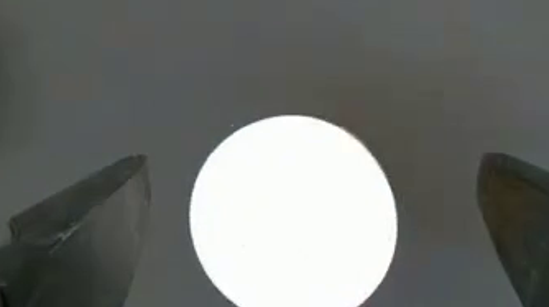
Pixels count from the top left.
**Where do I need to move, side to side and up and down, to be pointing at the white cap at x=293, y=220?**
Left by 0.1 in and down by 0.6 in

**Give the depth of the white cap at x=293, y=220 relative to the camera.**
Roughly 4.6 in

